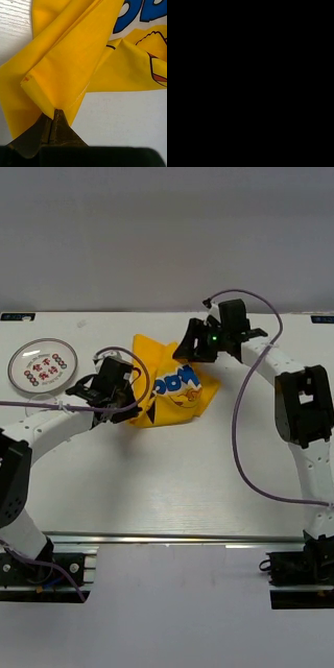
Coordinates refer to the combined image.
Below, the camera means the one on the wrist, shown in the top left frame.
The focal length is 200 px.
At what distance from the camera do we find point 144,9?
0.204 m

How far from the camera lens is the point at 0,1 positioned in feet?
0.574

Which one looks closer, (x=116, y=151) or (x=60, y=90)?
(x=116, y=151)

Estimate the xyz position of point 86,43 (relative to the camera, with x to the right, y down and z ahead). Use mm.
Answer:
(2, -33, 165)

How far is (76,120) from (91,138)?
0.038 m

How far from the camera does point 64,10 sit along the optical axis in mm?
176

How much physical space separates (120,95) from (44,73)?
132 millimetres

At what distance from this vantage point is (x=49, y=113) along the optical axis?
0.127 m

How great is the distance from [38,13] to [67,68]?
68 mm

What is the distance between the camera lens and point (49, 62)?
159 mm

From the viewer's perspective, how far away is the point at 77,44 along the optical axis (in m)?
0.162

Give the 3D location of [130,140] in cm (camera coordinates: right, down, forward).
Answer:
(6.7, 8.1, 28.9)

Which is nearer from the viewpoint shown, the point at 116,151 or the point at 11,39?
the point at 116,151

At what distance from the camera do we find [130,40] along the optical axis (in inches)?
8.45

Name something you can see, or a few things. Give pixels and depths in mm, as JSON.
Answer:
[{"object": "yellow cloth", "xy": [65, 54], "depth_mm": 160}]

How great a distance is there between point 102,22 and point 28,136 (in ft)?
0.380

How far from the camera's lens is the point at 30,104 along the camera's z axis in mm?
172

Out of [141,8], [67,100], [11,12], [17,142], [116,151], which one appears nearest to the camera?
[116,151]
